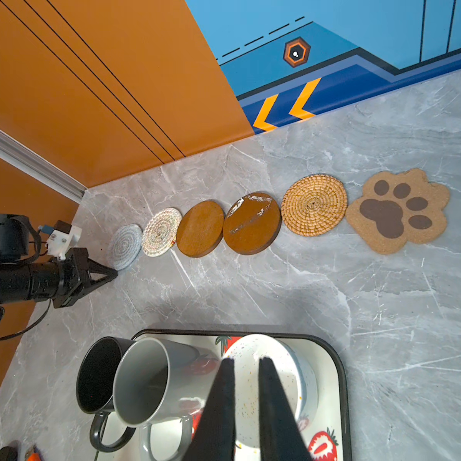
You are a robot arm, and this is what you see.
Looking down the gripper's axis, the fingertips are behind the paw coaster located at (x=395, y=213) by 25.6 cm.
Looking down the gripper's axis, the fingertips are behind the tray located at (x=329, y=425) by 9.7 cm.
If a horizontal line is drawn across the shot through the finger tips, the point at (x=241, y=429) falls below it.
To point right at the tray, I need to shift 8.9 cm right and 22.3 cm down.
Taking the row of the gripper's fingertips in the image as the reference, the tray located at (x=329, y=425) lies below it.
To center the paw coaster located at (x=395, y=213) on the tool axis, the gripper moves 20.2 cm right and 6.0 cm down.
